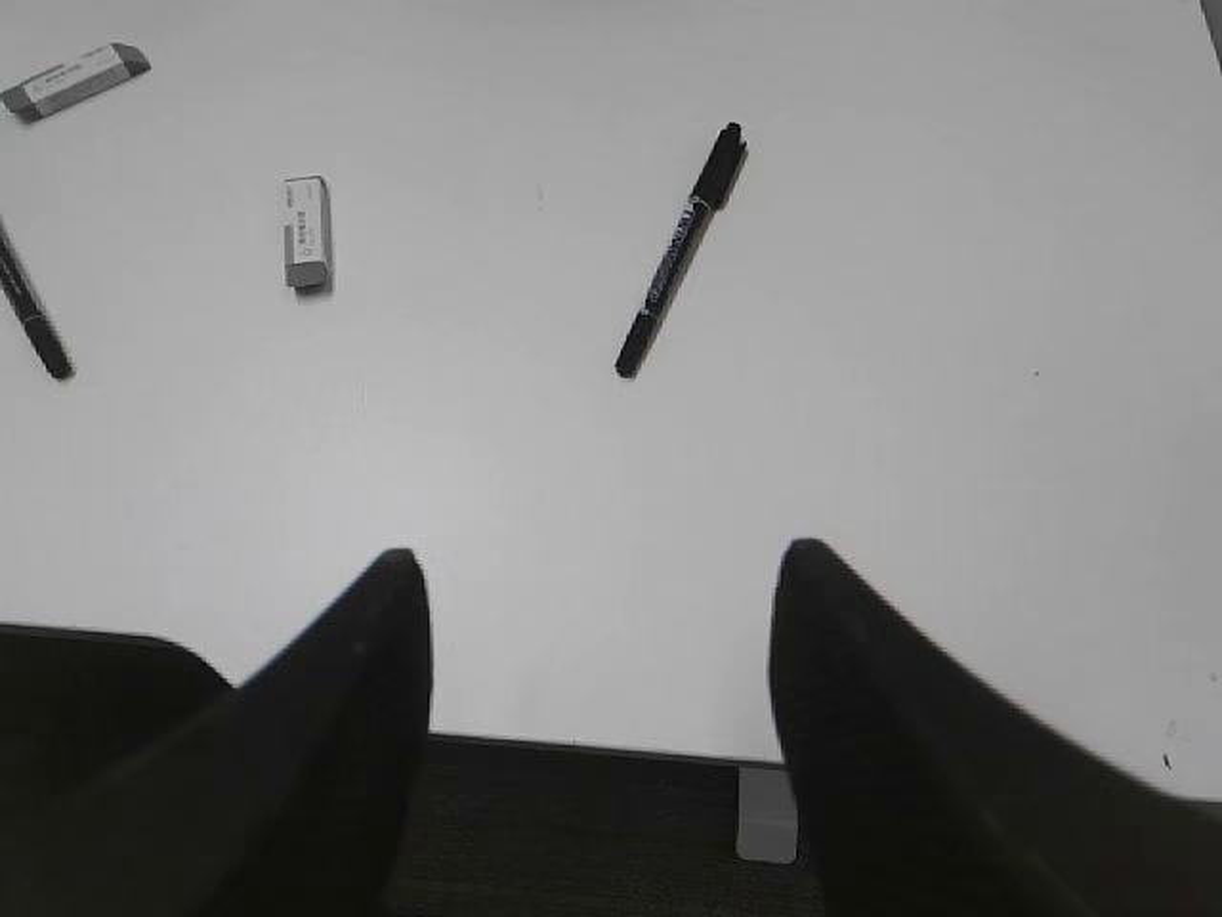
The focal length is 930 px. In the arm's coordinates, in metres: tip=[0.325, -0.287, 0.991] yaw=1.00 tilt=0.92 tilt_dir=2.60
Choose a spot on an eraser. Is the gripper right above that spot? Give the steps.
Eraser: at (308, 209)
Spot straight below the gripper: (622, 886)
Error right in the image ~ -0.126 m
Error up in the image ~ 0.232 m
Image right, in the arm's axes = (cos(yaw), sin(yaw)) = (cos(1.00), sin(1.00)) = (0.540, 0.841)
Image up, in the arm's axes = (-sin(yaw), cos(yaw)) = (-0.841, 0.540)
Move = error right * image right + error up * image up = -0.126 * (0.540, 0.841) + 0.232 * (-0.841, 0.540) = (-0.263, 0.019) m
Goal = tip + move = (0.325, -0.287) + (-0.263, 0.019) = (0.062, -0.268) m
Length of the move = sqrt((-0.263)**2 + 0.019**2) = 0.264 m
Lined up (within 0.02 m)? 0.264 >= 0.02, so no
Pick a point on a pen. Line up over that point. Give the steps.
Pen: at (711, 190)
Spot straight below the gripper: (622, 886)
Error right in the image ~ 0.044 m
Error up in the image ~ 0.242 m
Image right, in the arm's axes = (cos(yaw), sin(yaw)) = (cos(1.00), sin(1.00)) = (0.540, 0.841)
Image up, in the arm's axes = (-sin(yaw), cos(yaw)) = (-0.841, 0.540)
Move = error right * image right + error up * image up = 0.044 * (0.540, 0.841) + 0.242 * (-0.841, 0.540) = (-0.180, 0.168) m
Goal = tip + move = (0.325, -0.287) + (-0.180, 0.168) = (0.145, -0.119) m
Length of the move = sqrt((-0.180)**2 + 0.168**2) = 0.246 m
Lined up before the move (within 0.02 m)? 0.246 >= 0.02, so no
